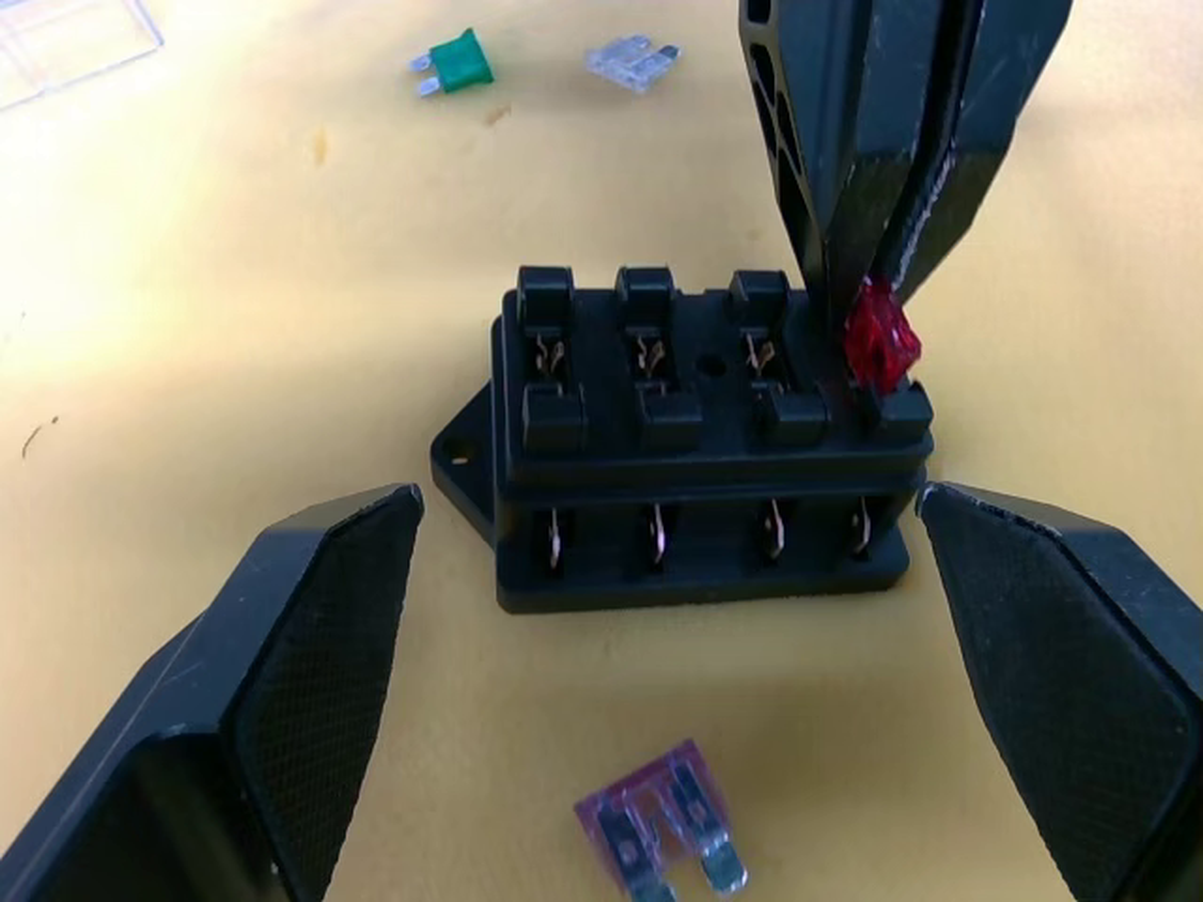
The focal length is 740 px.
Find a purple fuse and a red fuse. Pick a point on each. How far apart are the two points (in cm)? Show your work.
Purple fuse: at (662, 816), depth ≈ 10.5 cm
Red fuse: at (884, 346), depth ≈ 10.7 cm
Gap across the image ≈ 7.5 cm
Depth gap = 10.7 - 10.5 = 0.2 cm
Total distance = √(gap across the image² + depth gap²) = √(7.5² + 0.2²) = 7.5 cm
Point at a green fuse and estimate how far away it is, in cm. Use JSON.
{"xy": [457, 61], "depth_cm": 20.1}
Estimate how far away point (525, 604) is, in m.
0.120
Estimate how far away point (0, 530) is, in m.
0.141
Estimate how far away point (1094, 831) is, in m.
0.066
